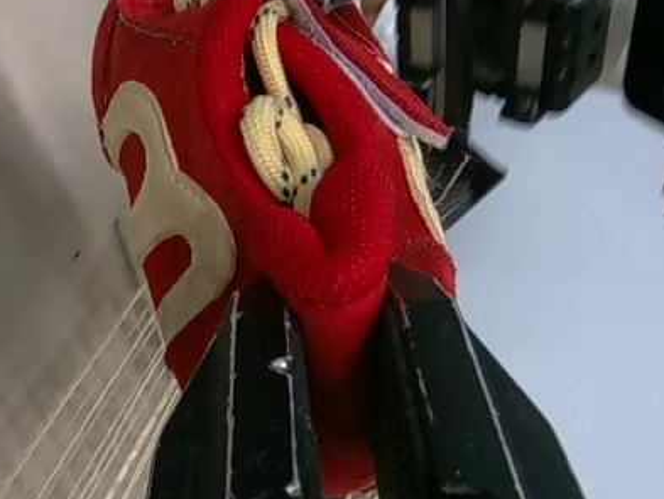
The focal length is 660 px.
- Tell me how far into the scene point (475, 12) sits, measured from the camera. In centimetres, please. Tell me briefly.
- Along the camera's viewing axis, point (475, 12) is 20.0 cm out.
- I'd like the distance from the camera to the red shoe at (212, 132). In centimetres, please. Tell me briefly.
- Relative to the camera, the red shoe at (212, 132) sits at a depth of 9.7 cm.
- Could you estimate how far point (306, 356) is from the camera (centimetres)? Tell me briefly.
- The z-distance from the camera to point (306, 356) is 7.9 cm.
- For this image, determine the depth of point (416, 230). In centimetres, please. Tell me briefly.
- The camera sees point (416, 230) at a depth of 10.5 cm.
